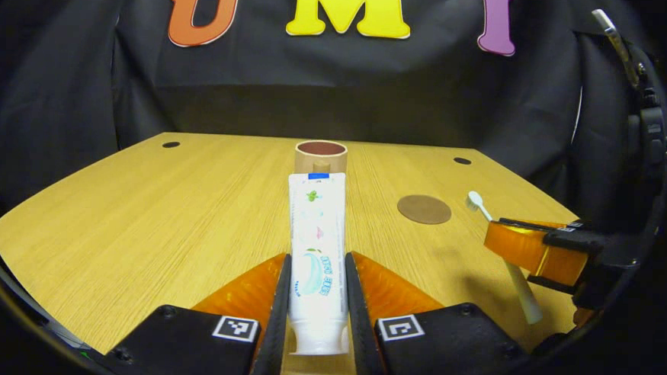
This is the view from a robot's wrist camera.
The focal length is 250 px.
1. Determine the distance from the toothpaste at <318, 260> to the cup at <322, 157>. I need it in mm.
199 millimetres.
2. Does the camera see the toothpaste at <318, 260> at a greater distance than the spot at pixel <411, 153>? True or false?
False.
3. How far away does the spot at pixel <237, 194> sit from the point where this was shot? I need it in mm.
378 millimetres.
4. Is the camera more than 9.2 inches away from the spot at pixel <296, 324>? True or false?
False.
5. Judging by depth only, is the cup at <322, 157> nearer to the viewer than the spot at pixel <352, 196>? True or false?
True.
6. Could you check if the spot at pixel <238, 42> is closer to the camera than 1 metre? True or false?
True.
